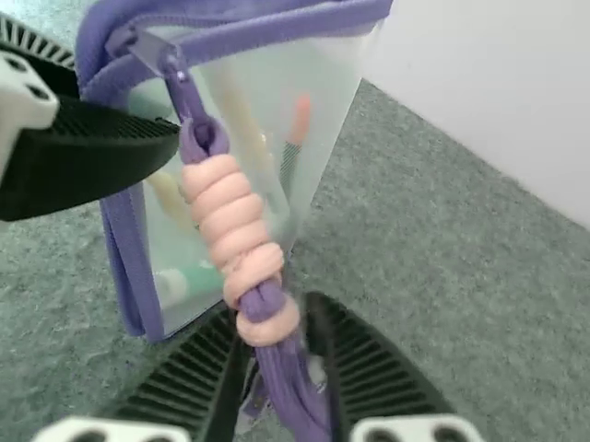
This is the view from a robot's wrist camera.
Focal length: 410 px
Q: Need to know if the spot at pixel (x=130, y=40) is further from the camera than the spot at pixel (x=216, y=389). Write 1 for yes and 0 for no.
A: 1
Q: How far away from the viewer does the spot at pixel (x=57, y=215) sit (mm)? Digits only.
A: 294
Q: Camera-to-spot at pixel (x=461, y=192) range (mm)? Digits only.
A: 416
